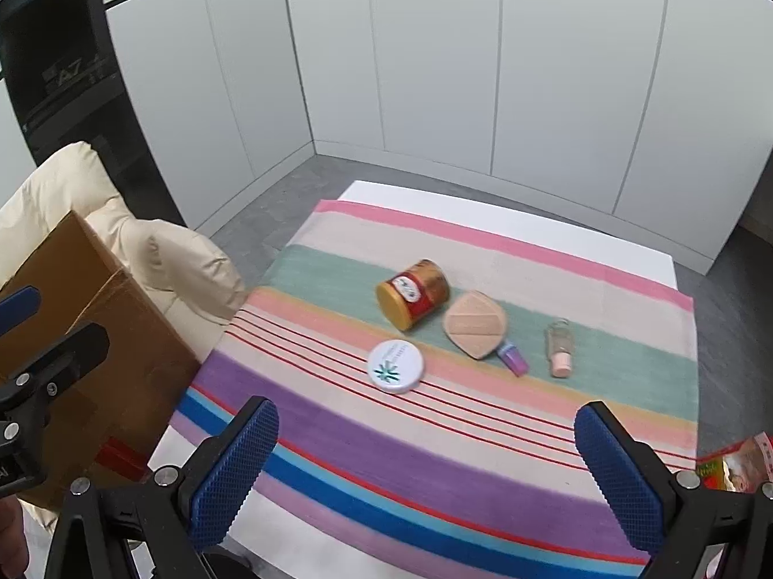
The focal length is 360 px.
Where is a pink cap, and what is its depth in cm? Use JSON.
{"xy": [561, 367], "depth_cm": 33.5}
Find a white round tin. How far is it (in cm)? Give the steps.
Position in the image: (395, 366)
Opposite edges: (369, 353), (420, 379)
Apparent size = √((420 - 369)² + (379 - 353)²) = 57 px
True size ≈ 5.9 cm
Distance = focal length · true size / apparent size = 360 · 5.9 / 57 = 37.3 cm
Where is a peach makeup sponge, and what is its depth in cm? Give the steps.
Position in the image: (475, 326)
Opposite edges: (450, 303), (500, 344)
Apparent size = √((500 - 450)² + (344 - 303)²) = 65 px
True size ≈ 6.6 cm
Distance = focal length · true size / apparent size = 360 · 6.6 / 65 = 36.6 cm
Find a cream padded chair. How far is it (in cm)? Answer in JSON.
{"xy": [152, 248], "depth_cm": 43.4}
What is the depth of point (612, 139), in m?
0.912
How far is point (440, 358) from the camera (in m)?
0.370
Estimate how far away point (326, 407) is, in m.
0.337
